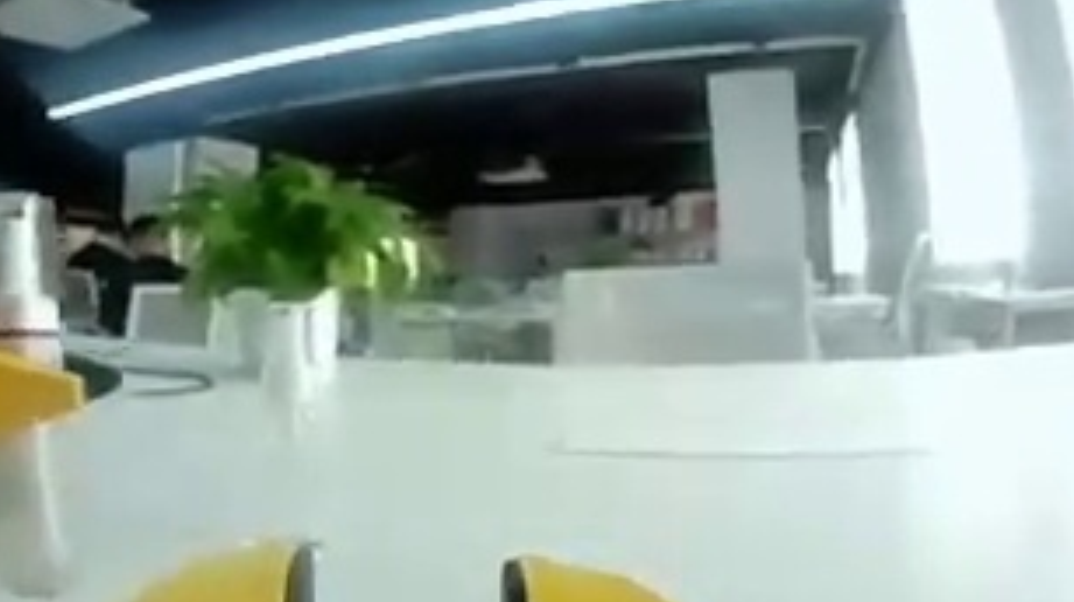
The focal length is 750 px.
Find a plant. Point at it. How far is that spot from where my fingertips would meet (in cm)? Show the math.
Where the fingertips would meet: pixel (499, 510), depth ≈ 12.8 cm
Plant: pixel (288, 232), depth ≈ 95.4 cm
Forward = object depth - fingertip depth = 95.4 - 12.8 = 82.6 cm
Right of the fingertips ≈ -20.5 cm
Down from the fingertips ≈ -2.2 cm
Total distance = sqrt(forward^2 + right^2 + down^2) = sqrt(82.6^2 + (-20.5)^2 + (-2.2)^2) = 85.1 cm
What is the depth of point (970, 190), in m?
2.70
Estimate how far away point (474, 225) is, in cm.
536.5
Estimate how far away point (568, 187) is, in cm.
531.5
